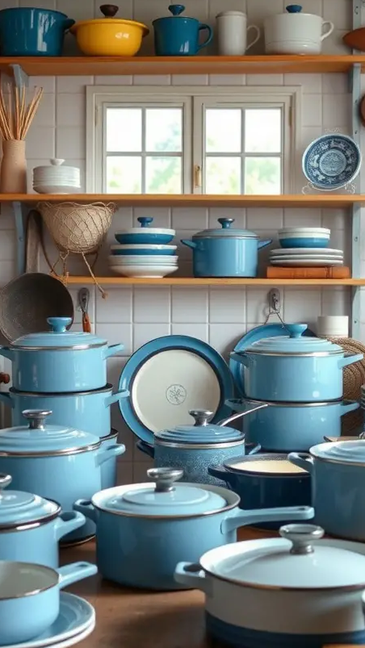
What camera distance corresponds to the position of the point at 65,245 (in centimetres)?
317

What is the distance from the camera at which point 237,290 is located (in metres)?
3.39

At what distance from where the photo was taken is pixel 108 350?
7.20 ft

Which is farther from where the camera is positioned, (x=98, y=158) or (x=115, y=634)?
(x=98, y=158)

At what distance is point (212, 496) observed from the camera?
1.40m

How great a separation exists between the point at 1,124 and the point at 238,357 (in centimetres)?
140

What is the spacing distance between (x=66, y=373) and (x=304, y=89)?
179 centimetres

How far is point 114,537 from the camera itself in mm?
1346

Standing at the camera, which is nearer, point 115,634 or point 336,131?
point 115,634

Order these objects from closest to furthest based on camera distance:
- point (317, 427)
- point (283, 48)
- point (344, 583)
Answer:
point (344, 583) < point (317, 427) < point (283, 48)

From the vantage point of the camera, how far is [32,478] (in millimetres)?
1517

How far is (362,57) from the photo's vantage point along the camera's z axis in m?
3.15

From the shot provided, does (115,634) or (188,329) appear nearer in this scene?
(115,634)

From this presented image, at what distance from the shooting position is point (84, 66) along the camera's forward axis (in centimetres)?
326

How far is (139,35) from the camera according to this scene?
321 cm

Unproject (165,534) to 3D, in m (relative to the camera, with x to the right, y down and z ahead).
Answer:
(-0.02, 0.31, 1.31)

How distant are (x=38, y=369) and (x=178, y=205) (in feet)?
4.72

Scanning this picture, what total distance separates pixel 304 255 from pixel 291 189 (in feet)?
1.15

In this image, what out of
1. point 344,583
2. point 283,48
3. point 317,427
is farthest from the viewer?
point 283,48

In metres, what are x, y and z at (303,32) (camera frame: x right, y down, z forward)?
(0.42, -1.01, 3.15)

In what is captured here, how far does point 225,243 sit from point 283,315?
42cm

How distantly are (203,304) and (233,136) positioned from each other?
2.10 ft

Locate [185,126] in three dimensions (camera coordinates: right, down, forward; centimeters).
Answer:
(1, -74, 340)
